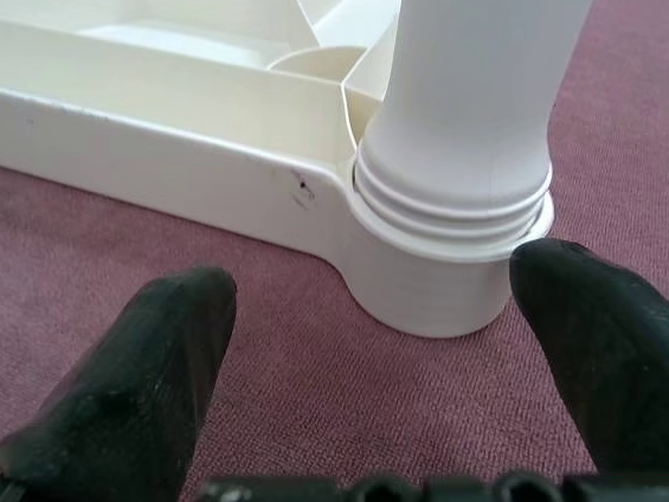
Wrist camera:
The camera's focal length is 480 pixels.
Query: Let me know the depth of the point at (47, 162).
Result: ~185 mm.
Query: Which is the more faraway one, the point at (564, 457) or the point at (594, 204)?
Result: The point at (594, 204).
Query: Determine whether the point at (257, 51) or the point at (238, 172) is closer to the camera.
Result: The point at (238, 172).
